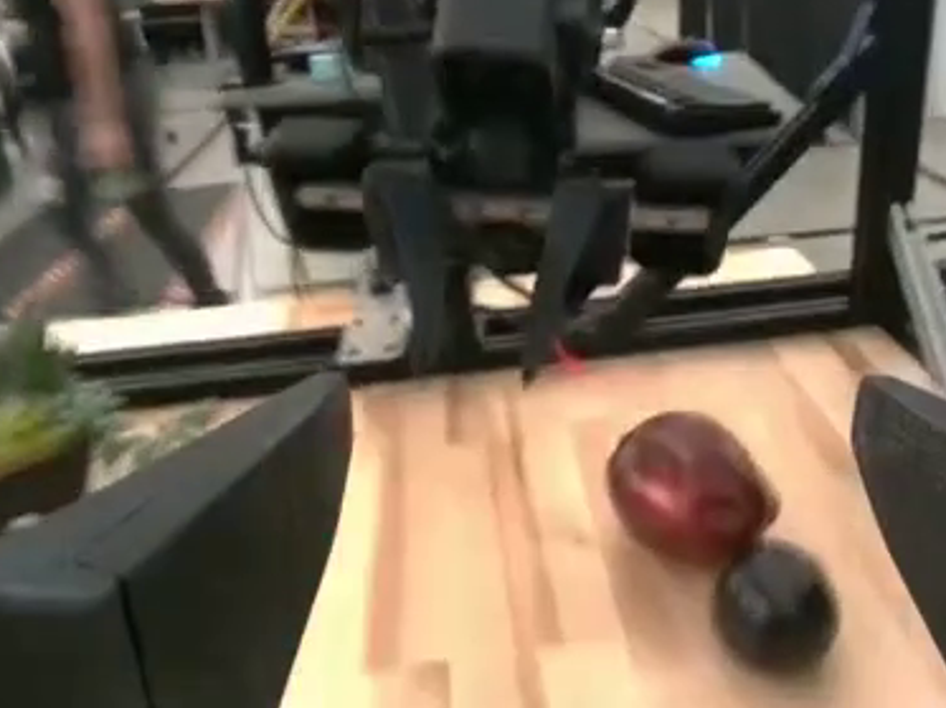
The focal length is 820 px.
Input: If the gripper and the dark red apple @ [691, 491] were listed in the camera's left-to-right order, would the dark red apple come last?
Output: Yes.
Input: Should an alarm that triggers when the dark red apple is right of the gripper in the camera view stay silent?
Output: No.
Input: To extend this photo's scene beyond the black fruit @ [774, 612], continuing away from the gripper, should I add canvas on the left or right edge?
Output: Right.
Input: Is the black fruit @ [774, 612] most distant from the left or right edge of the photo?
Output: Left.
